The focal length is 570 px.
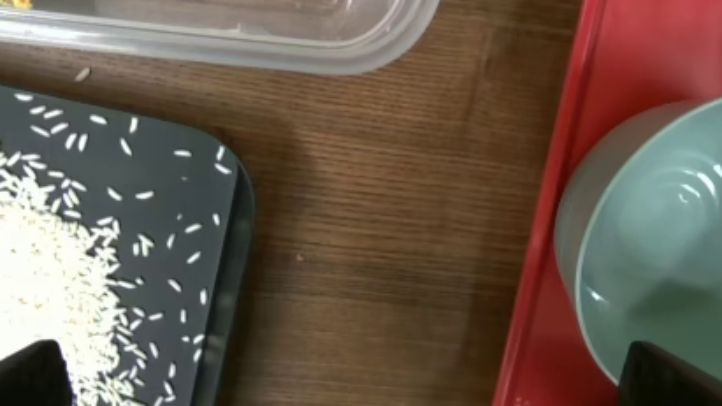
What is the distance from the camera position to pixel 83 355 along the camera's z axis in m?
0.230

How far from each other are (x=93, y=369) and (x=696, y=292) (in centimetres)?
25.2

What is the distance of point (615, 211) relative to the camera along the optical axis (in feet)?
0.763

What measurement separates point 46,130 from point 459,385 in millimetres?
198

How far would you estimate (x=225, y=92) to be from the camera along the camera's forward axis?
20.8 cm

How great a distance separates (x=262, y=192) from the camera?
8.71 inches

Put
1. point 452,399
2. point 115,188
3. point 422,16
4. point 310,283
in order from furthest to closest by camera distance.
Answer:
point 452,399, point 310,283, point 115,188, point 422,16

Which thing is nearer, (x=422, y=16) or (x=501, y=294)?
(x=422, y=16)

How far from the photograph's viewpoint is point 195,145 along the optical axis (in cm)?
20.9

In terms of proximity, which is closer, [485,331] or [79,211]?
[79,211]

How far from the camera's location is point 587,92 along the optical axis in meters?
0.220

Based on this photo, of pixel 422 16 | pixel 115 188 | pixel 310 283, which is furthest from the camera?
pixel 310 283

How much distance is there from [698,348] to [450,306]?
0.099 meters

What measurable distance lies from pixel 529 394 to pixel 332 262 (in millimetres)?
109

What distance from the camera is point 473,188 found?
230 mm

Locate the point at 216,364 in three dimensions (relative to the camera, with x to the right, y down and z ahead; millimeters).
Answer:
(-60, 67, 240)

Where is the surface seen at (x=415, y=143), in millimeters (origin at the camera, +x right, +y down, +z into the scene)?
(21, -23, 222)

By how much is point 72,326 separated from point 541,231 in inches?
7.57

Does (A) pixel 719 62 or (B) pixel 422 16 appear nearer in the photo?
(B) pixel 422 16

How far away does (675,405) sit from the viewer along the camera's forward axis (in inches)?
3.25

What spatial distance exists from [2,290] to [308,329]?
0.120 m

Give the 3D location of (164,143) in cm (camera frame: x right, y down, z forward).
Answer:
(-7.3, -2.2, 20.8)

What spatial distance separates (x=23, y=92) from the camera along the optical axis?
0.197 metres
